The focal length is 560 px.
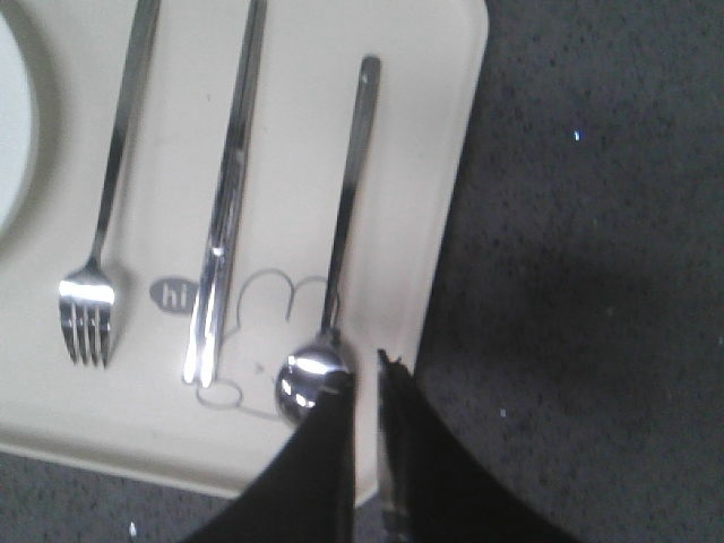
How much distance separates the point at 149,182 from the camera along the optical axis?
26.4 centimetres

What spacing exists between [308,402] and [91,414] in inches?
4.05

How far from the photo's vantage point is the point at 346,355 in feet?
0.852

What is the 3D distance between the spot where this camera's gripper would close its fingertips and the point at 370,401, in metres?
0.148

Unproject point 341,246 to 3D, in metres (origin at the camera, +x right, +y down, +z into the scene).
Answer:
(-0.008, -0.006, 0.261)

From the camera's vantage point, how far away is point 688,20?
262mm

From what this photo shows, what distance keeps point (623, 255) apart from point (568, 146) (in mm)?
57

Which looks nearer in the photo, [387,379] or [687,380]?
[387,379]

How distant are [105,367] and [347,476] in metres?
0.196

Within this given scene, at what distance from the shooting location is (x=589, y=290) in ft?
0.853

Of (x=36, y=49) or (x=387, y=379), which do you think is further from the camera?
(x=36, y=49)

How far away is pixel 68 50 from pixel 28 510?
218 mm

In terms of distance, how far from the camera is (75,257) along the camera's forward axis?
264mm

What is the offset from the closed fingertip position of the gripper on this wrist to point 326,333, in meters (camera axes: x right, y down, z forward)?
(-0.018, 0.003, 0.144)

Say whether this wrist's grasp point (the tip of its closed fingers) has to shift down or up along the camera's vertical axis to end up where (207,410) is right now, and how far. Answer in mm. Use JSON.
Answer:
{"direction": "down", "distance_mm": 39}

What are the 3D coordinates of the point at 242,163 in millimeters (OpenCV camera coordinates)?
(-54, -45, 262)

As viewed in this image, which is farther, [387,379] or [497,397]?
[497,397]

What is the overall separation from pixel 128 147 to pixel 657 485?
0.957ft

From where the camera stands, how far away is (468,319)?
261 millimetres

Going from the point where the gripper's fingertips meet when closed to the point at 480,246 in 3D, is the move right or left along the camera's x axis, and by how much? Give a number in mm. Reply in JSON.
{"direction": "right", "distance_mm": 54}

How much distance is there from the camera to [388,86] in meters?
0.262

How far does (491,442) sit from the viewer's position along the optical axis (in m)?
0.260

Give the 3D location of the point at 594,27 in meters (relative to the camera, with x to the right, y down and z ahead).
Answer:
(0.110, -0.108, 0.262)

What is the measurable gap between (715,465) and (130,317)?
0.917 feet

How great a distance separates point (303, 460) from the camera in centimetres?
7.9
